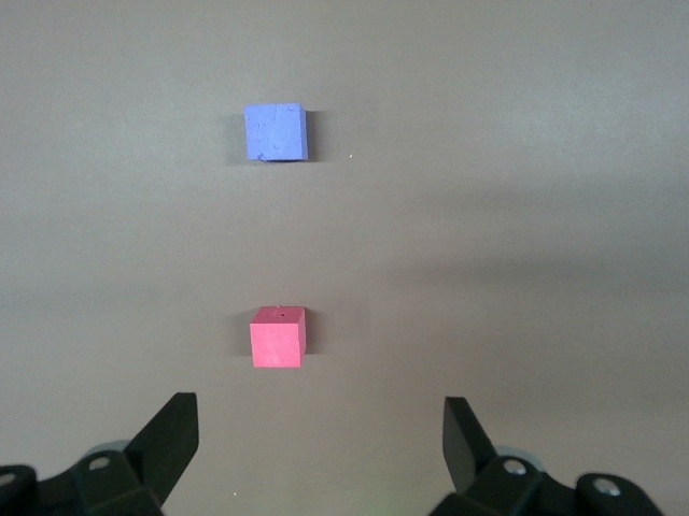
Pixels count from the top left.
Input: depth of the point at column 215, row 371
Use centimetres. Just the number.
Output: 58.7
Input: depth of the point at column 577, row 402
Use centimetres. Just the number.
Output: 58.8
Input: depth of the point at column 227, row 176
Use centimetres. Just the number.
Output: 52.4
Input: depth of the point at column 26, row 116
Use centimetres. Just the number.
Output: 51.0
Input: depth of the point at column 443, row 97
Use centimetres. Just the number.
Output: 49.8
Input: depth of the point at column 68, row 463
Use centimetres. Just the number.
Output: 62.6
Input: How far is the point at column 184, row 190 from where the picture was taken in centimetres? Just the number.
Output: 52.9
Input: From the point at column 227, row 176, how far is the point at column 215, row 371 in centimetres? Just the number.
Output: 27.1
